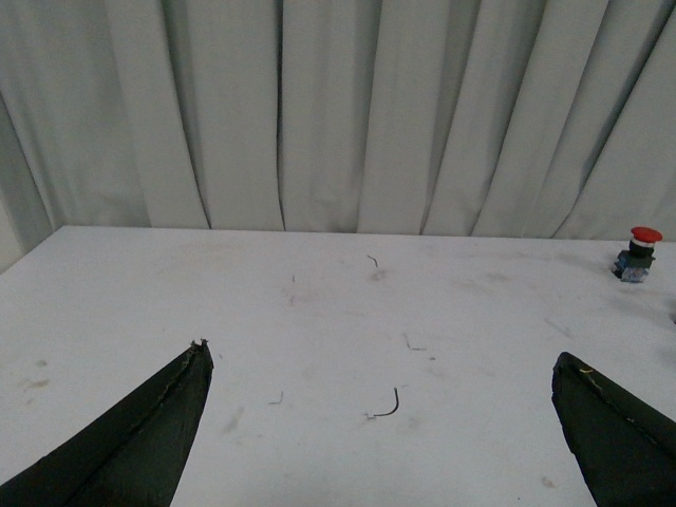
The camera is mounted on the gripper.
the spot at (x=599, y=473) distance to camera = 8cm
far object the spot at (x=379, y=102) vs the spot at (x=281, y=425) = the spot at (x=379, y=102)
point-to-point distance the spot at (x=599, y=473)–the spot at (x=430, y=436) = 31cm
the spot at (x=631, y=108) or the spot at (x=430, y=436) nearer camera = the spot at (x=430, y=436)
